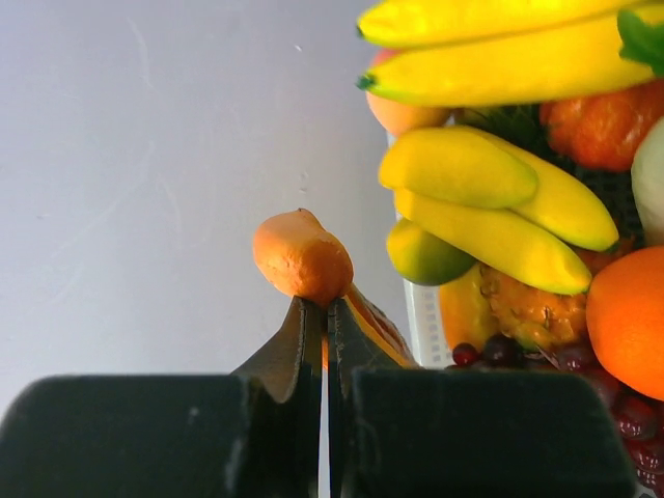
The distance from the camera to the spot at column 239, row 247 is 15.4 inches.
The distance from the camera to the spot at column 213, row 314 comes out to 15.4 inches.
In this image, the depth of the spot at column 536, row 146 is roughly 10.1 inches.
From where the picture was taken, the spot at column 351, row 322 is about 4.4 inches away.
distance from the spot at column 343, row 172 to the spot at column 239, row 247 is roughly 5.1 inches
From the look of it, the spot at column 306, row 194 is 16.1 inches from the camera.
